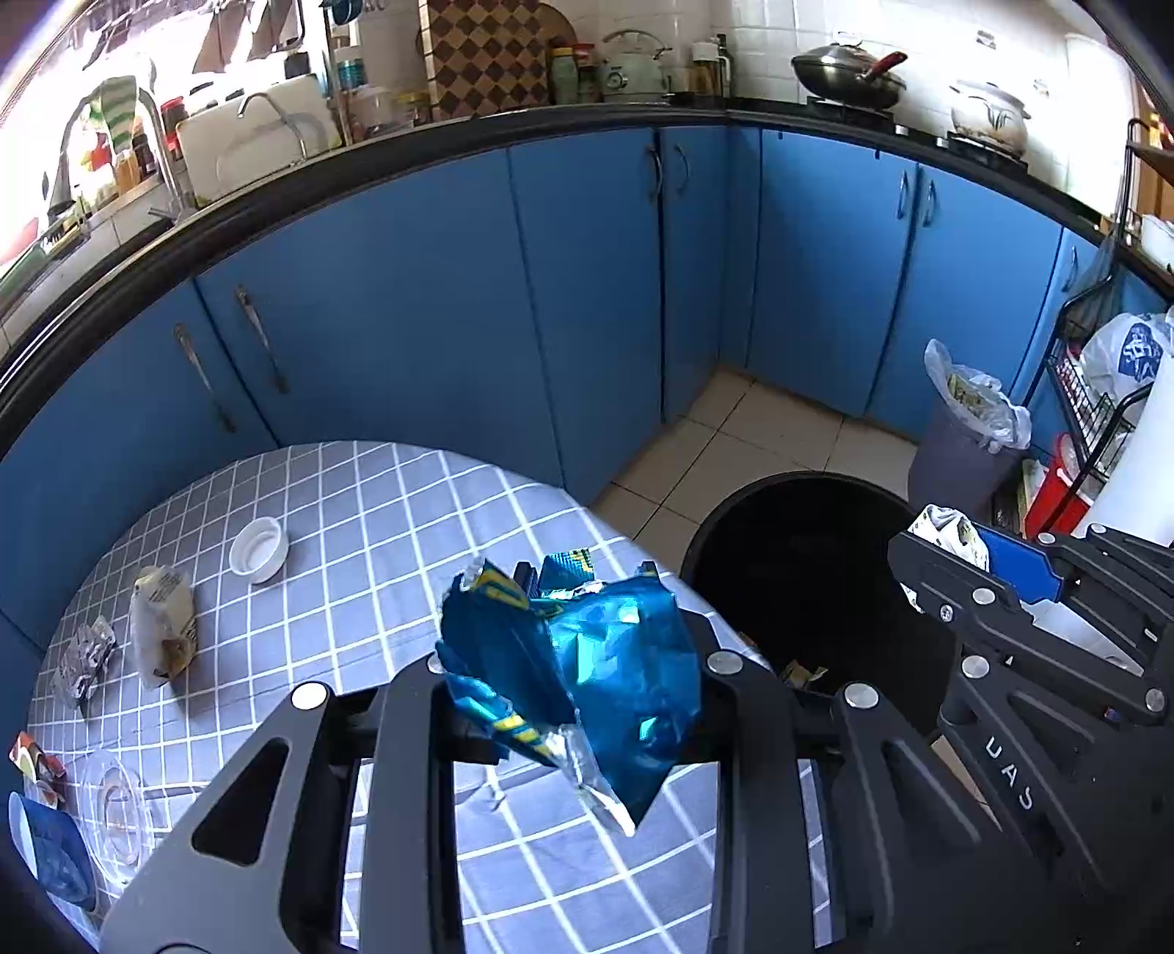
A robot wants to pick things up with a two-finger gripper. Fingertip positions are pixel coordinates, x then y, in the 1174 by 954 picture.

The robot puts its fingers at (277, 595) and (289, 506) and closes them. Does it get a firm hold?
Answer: No

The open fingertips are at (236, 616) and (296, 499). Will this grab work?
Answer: Yes

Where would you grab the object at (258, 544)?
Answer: [[230, 591], [295, 516]]

